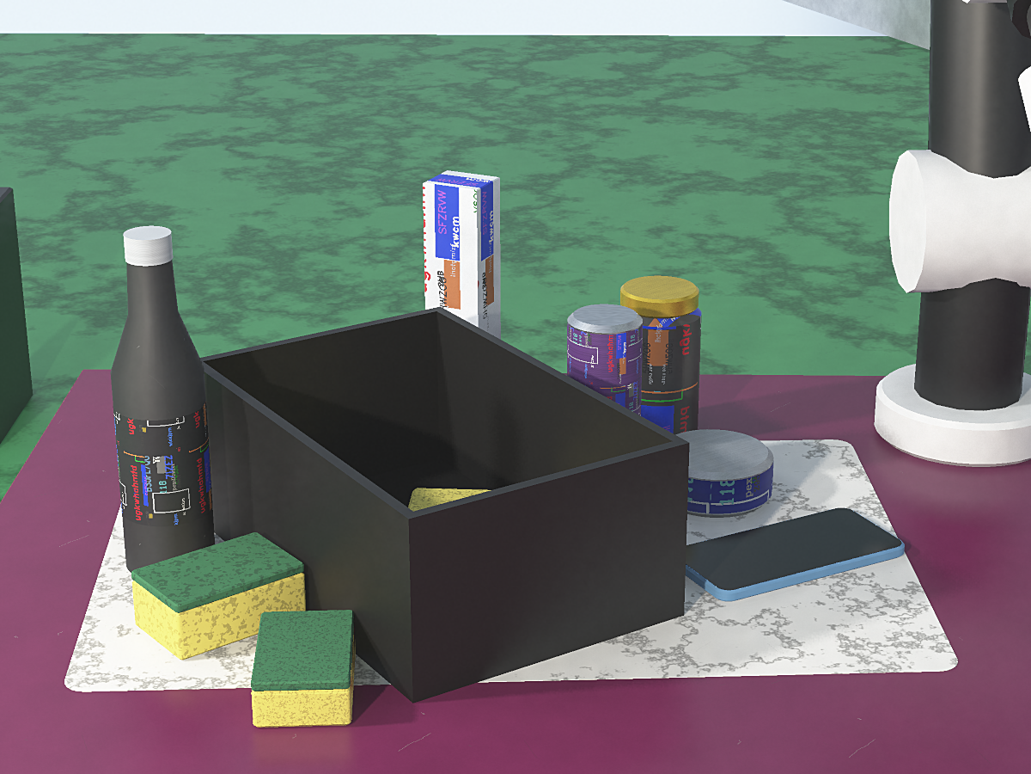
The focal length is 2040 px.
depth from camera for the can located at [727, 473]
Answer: 1.43 meters
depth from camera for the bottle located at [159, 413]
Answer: 1.31 meters
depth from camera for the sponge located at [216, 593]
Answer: 1.25 meters
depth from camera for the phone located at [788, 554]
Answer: 1.37 meters
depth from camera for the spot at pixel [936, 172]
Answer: 1.47 meters
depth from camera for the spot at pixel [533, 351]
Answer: 3.46 meters
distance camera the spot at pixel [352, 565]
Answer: 1.24 meters
